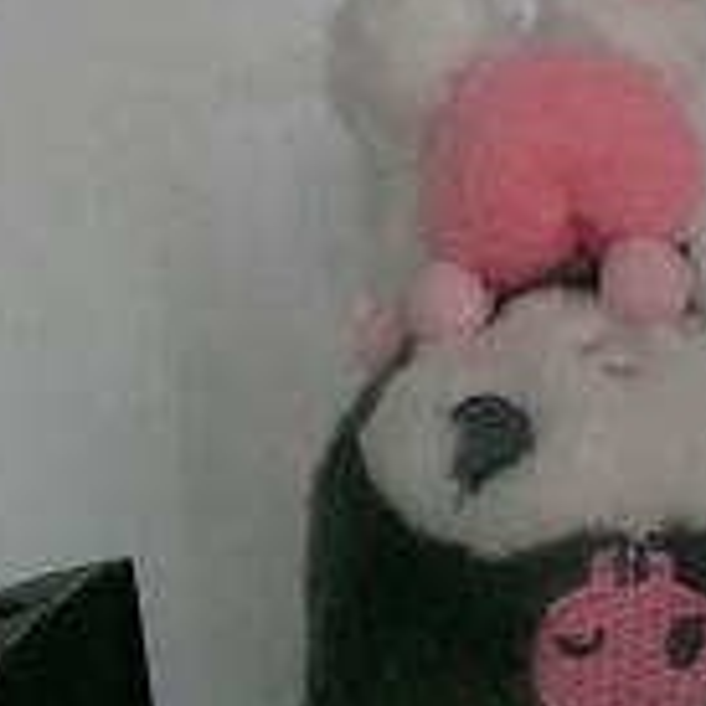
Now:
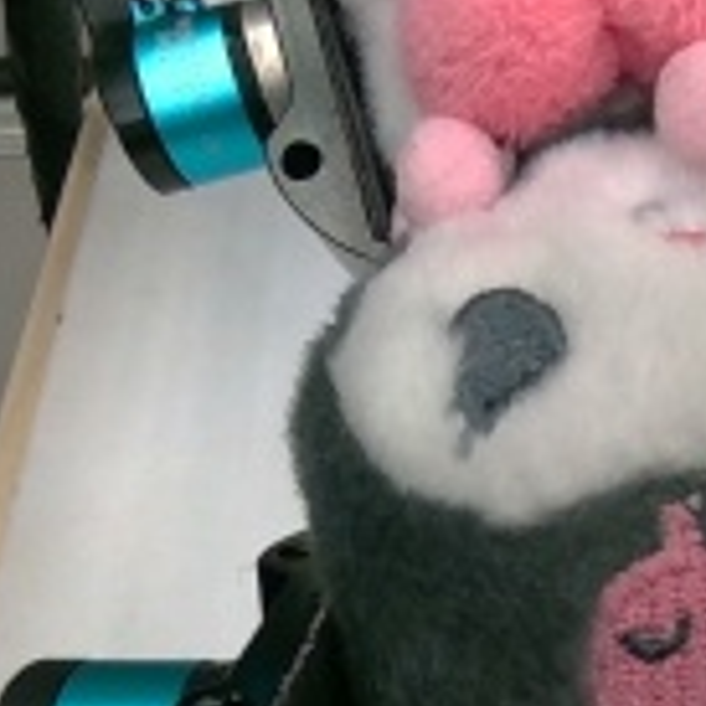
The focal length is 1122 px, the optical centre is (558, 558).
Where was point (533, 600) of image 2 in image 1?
moved
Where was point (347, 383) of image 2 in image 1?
moved
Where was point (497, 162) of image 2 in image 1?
moved
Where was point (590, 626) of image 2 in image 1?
moved
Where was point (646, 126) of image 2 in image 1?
moved
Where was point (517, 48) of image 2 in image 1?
moved
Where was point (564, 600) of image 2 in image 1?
moved
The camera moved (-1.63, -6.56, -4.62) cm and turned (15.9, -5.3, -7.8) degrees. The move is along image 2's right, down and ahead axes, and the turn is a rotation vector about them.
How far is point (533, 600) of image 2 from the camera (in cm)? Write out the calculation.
Match in image 1: it moved, so can't triangulate
Estimated depth ≈ 6.1 cm
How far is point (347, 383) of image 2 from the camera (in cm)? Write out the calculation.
Match in image 1: it moved, so can't triangulate
Estimated depth ≈ 6.5 cm
